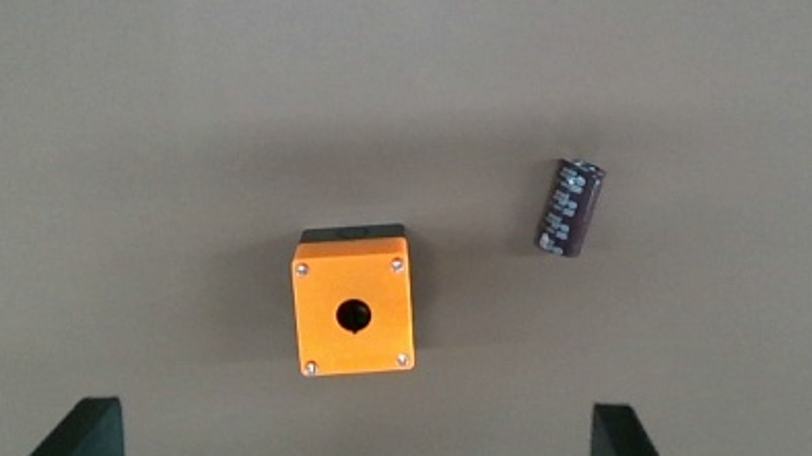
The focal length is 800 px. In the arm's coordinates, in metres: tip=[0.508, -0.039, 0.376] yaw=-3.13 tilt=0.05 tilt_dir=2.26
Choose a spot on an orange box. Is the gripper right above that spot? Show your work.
Orange box: pixel (351, 269)
Going straight down, the gripper lands at: (378, 135)
Error right in the image ≈ -0.018 m
Error up in the image ≈ -0.074 m
Image right, in the arm's axes = (cos(yaw), sin(yaw)) = (cos(-3.13), sin(-3.13)) = (-1.000, -0.012)
Image up, in the arm's axes = (-sin(yaw), cos(yaw)) = (0.012, -1.000)
Move = error right × image right + error up × image up = -0.018 × (-1.000, -0.012) + (-0.074) × (0.012, -1.000) = (0.017, 0.074) m
Target = tip + move = (0.508, -0.039) + (0.017, 0.074) = (0.525, 0.035) m
Distance to move = √(0.017² + 0.074²) = 0.076 m
Lined up (within 0.02 m)? 0.076 ≥ 0.02, so no
